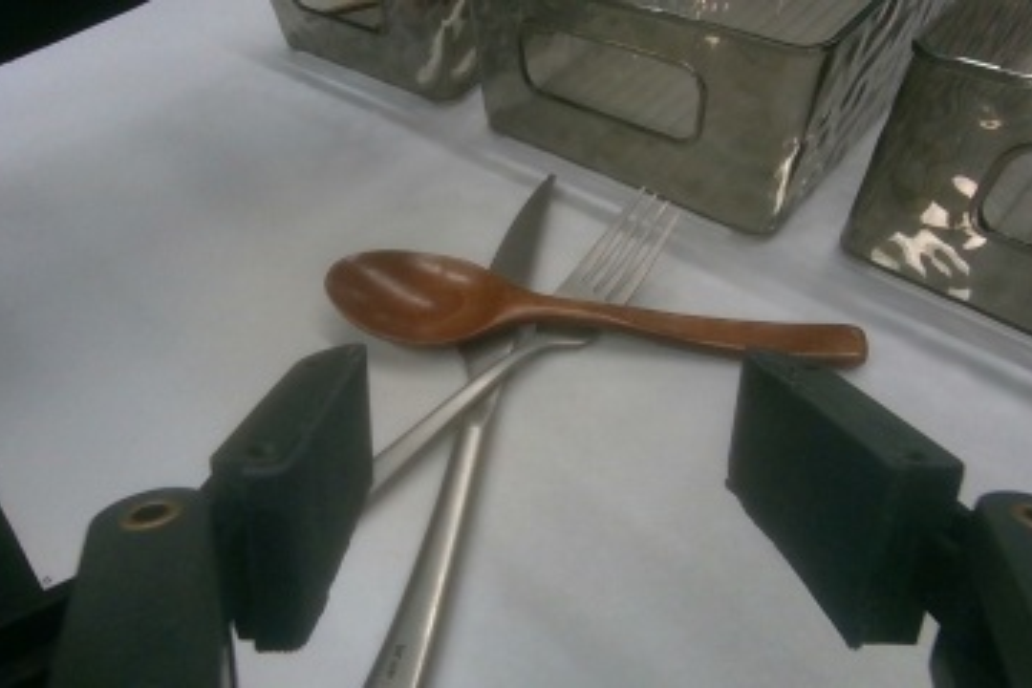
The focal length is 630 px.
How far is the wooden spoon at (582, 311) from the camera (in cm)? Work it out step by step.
Actual size ≈ 18.1 cm
Edges: (326, 290), (863, 335)
Size in the image = √((863 − 326)² + (335 − 290)²) = 539 px
Distance = focal length × actual size ÷ size in the image = 630 × 18.1 ÷ 539 = 21.2 cm
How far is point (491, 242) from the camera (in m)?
0.259
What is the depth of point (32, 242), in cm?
29.8
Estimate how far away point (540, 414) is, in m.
0.204
